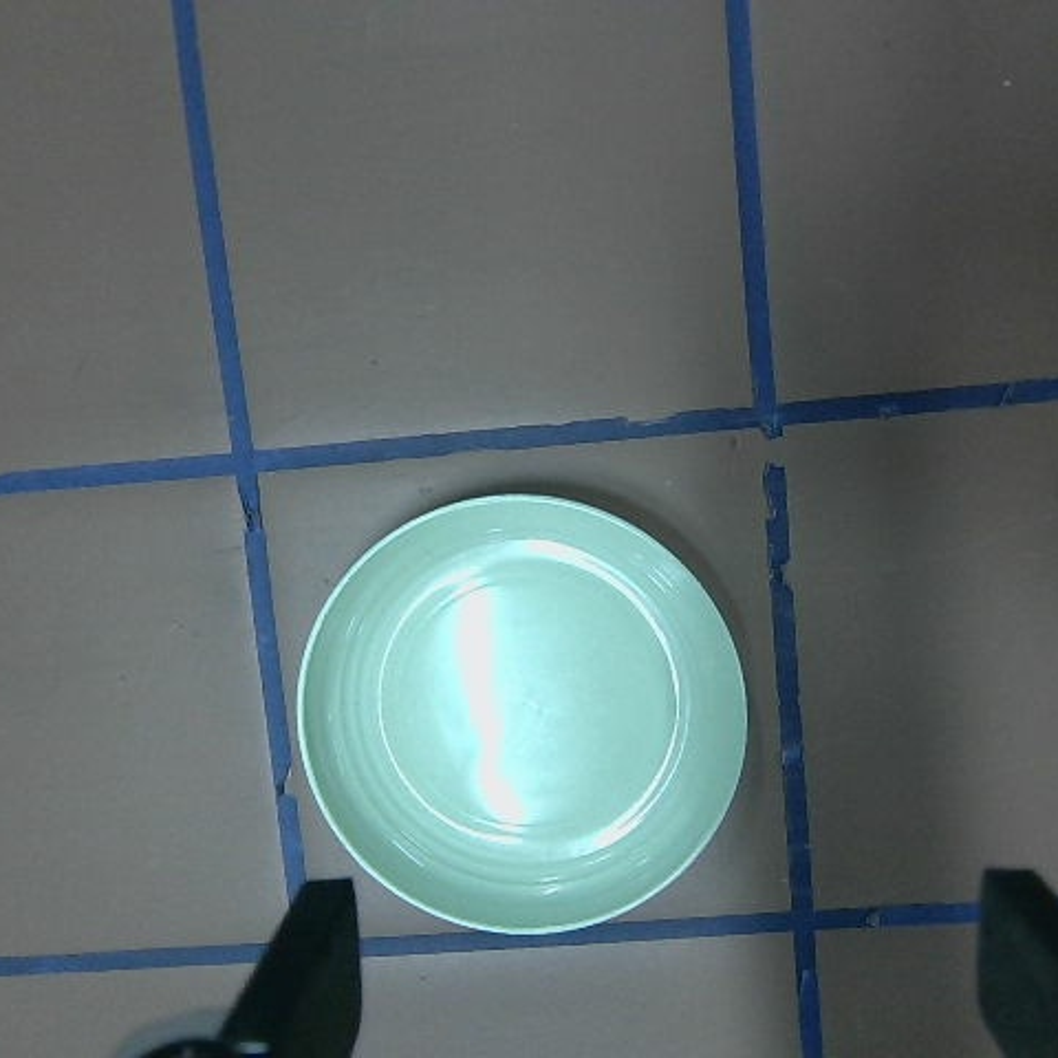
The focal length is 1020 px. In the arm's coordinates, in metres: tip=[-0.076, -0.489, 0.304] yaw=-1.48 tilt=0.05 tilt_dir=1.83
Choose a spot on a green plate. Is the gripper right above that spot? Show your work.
Green plate: at (523, 706)
Going straight down, the gripper lands at: (644, 580)
Gap right in the image ≈ -0.057 m
Gap up in the image ≈ -0.060 m
Image right, in the arm's axes = (cos(yaw), sin(yaw)) = (cos(-1.48), sin(-1.48)) = (0.091, -0.996)
Image up, in the arm's axes = (-sin(yaw), cos(yaw)) = (0.996, 0.091)
Move = gap right · image right + gap up · image up = -0.057 · (0.091, -0.996) + (-0.060) · (0.996, 0.091) = (-0.065, 0.051) m
New position = tip + move = (-0.076, -0.489) + (-0.065, 0.051) = (-0.141, -0.438) m
Length of the move = √((-0.065)² + 0.051²) = 0.083 m
Lined up (within 0.02 m)? 0.083 ≥ 0.02, so no
